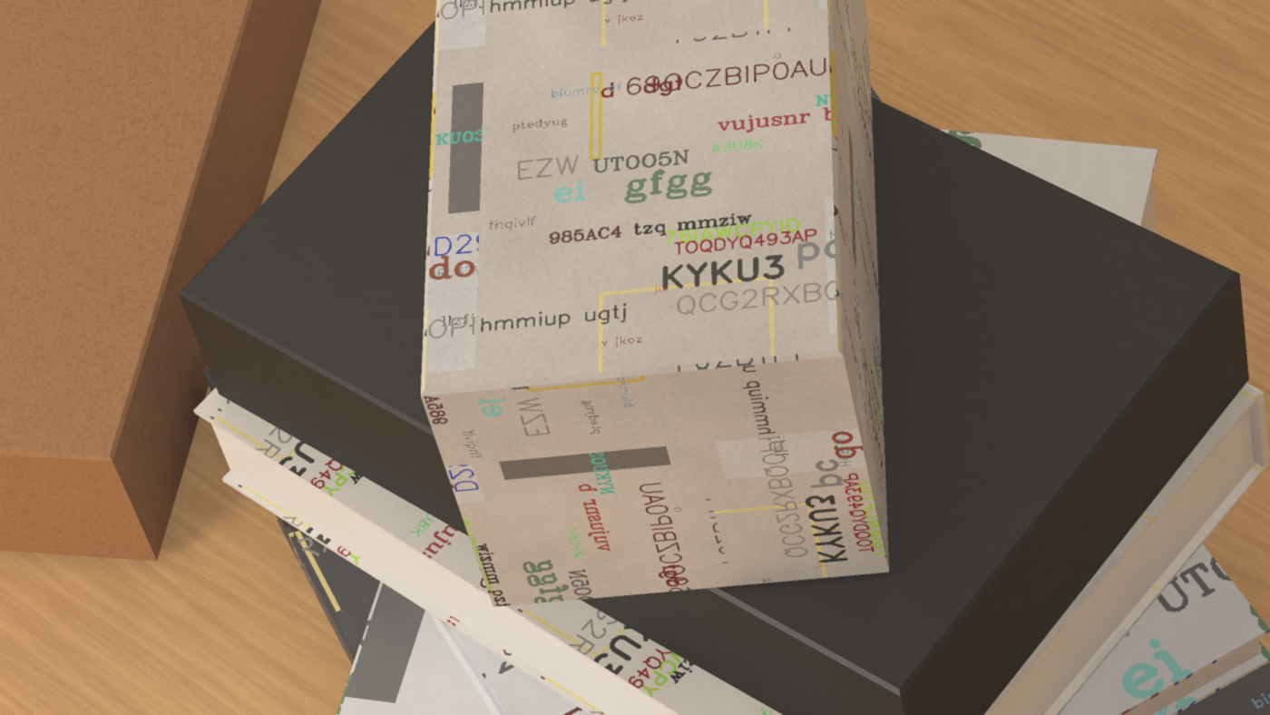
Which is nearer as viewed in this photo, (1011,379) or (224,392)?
(1011,379)

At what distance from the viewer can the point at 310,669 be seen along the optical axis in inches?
37.96

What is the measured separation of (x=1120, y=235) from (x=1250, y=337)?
140 millimetres

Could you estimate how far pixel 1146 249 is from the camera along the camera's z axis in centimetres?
84.1

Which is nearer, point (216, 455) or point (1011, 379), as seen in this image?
point (1011, 379)

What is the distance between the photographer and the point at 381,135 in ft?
2.918

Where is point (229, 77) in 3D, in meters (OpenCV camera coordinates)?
(-0.093, -0.064, 1.014)

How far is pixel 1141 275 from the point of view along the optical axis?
0.838m

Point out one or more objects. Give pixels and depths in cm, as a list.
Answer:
- box (655, 293): 76.7 cm

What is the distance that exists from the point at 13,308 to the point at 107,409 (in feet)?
0.127

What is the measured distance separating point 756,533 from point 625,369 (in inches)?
2.10

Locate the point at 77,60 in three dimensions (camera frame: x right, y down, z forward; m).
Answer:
(-0.129, -0.069, 1.024)

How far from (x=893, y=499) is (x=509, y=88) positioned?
104 mm

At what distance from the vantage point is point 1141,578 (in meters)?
0.862

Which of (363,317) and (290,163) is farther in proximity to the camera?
(290,163)

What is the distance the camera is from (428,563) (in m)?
0.877

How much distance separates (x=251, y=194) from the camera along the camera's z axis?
1.034 meters

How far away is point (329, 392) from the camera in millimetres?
861
